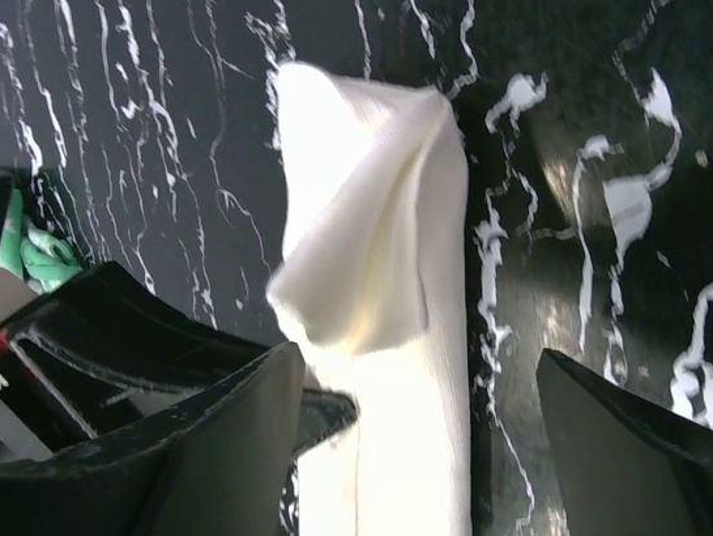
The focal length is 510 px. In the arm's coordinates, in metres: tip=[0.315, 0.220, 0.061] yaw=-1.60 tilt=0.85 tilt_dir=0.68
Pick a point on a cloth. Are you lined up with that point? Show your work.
Cloth: at (367, 289)
Going straight down, the gripper lands at: (496, 319)
Gap right in the image ≈ -0.023 m
Gap up in the image ≈ 0.017 m
Image right, in the arm's axes = (cos(yaw), sin(yaw)) = (cos(-1.60), sin(-1.60)) = (-0.029, -1.000)
Image up, in the arm's axes = (-sin(yaw), cos(yaw)) = (1.000, -0.029)
Move = gap right * image right + gap up * image up = -0.023 * (-0.029, -1.000) + 0.017 * (1.000, -0.029) = (0.018, 0.023) m
Target = tip + move = (0.315, 0.220) + (0.018, 0.023) = (0.333, 0.243) m
Distance to move = sqrt(0.018^2 + 0.023^2) = 0.029 m
Lined up (within 0.02 m)? 0.029 >= 0.02, so no
